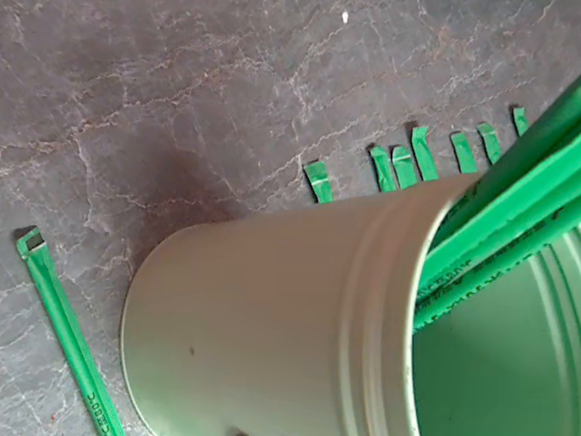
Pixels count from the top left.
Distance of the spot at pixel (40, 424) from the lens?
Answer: 24.1 centimetres.
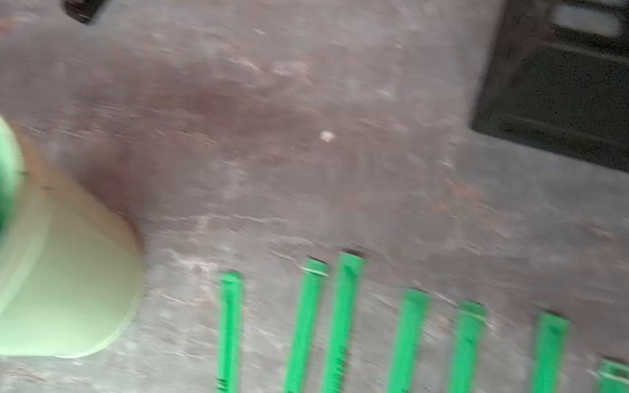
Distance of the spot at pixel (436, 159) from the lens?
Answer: 33.1 centimetres.
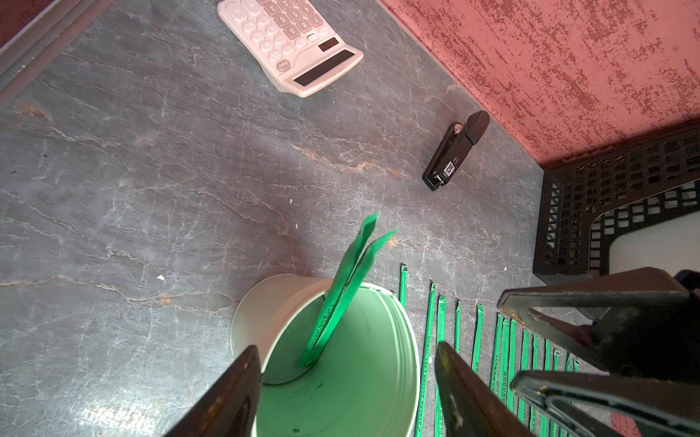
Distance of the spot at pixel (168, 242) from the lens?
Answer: 23.4 centimetres.
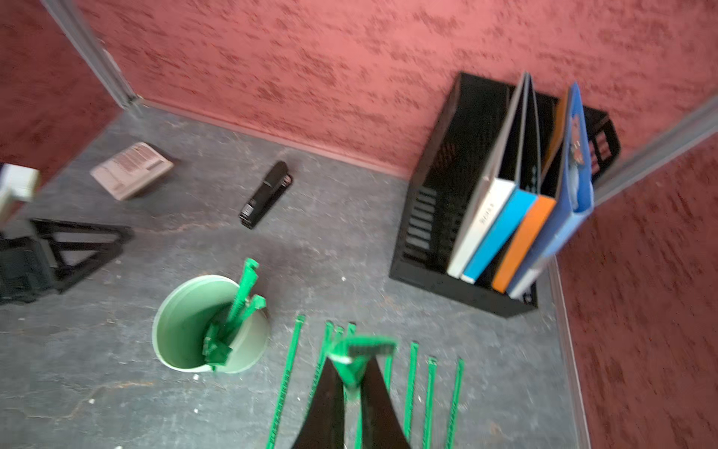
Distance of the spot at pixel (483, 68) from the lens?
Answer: 43.1 centimetres.
